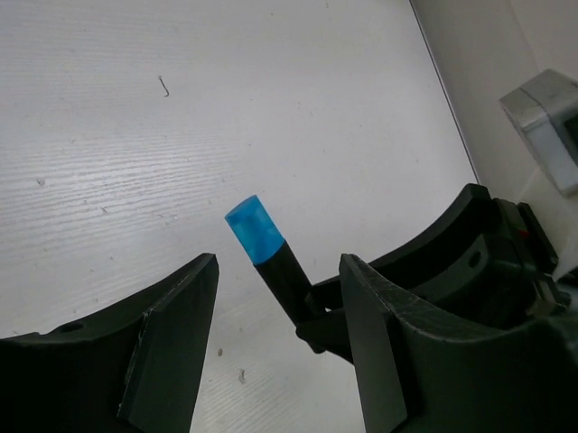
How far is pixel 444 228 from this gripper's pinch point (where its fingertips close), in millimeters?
91

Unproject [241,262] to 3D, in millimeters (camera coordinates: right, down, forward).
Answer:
(-43, 35, 304)

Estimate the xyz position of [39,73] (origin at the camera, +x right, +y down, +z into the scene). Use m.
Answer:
(-0.173, -0.102, 0.240)

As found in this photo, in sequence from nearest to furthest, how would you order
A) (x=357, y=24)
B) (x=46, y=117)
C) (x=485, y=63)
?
1. (x=46, y=117)
2. (x=357, y=24)
3. (x=485, y=63)

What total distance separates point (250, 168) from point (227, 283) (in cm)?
11.1

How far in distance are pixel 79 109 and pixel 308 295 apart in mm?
208

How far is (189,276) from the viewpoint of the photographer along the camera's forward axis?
11.3 centimetres

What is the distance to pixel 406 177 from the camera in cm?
49.7

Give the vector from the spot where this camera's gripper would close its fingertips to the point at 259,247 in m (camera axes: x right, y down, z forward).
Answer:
(-0.012, -0.002, 0.045)

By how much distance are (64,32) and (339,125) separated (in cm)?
28.5

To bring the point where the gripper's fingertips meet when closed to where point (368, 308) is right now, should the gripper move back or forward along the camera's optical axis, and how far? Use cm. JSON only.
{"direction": "back", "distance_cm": 5.4}

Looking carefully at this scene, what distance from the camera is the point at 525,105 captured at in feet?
0.44

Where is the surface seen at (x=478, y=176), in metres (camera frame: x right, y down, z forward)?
(0.375, -0.091, 0.706)

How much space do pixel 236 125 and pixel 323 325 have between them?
21.4 centimetres

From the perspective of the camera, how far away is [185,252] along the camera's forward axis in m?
0.28

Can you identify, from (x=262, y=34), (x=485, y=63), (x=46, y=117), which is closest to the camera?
(x=46, y=117)

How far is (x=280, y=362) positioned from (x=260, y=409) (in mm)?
40

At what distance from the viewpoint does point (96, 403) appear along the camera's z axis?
0.06 meters

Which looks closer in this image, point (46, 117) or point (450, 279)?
point (450, 279)

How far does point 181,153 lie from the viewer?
0.958 ft

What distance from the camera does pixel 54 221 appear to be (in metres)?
0.23

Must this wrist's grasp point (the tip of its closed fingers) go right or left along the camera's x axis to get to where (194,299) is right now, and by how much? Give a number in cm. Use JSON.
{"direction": "left", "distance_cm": 2.6}

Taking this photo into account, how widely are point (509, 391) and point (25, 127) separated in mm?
285

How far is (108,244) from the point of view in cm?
24.3

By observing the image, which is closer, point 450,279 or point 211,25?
point 450,279

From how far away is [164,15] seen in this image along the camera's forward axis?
31.3 cm

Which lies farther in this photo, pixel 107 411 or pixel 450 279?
pixel 450 279
